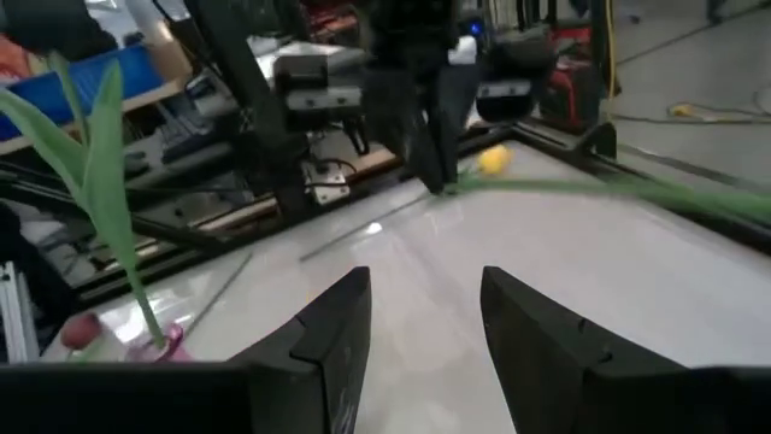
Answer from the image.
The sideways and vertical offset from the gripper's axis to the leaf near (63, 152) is 17 centimetres to the left and 2 centimetres up.
